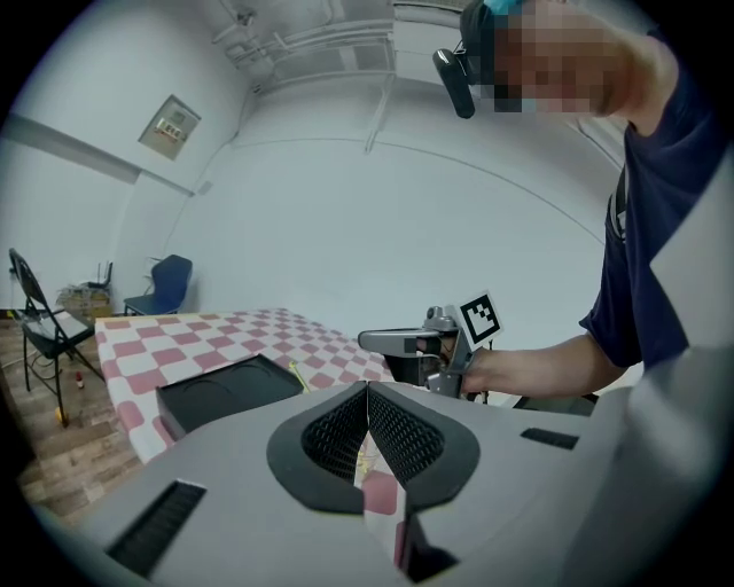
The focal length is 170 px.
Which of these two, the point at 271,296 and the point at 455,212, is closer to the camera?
the point at 455,212

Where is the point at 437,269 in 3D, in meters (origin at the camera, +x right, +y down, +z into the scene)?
(0.421, -0.144, 0.981)

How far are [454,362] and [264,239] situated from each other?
56.44 inches

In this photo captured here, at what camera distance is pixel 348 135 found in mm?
1097

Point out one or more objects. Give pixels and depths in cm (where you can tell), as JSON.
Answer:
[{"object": "yellow stick", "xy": [296, 373]}, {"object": "tray", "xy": [225, 390], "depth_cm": 23.2}]

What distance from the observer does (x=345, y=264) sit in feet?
3.519

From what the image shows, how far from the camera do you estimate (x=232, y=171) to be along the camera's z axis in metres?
1.301

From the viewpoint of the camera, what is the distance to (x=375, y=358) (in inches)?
32.75

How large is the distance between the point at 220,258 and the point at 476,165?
2.198 m

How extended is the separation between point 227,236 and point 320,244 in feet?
3.170

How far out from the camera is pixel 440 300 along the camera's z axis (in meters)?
0.976

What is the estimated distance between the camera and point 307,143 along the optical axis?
115.5cm

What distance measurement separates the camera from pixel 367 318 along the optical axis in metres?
1.046

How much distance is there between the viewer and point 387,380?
635 millimetres

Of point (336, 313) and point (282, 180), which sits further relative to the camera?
point (282, 180)

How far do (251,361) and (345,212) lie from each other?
1.021 meters

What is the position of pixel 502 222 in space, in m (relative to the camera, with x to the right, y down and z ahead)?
(0.889, -0.466, 0.913)

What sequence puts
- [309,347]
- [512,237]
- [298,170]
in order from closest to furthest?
[309,347], [512,237], [298,170]
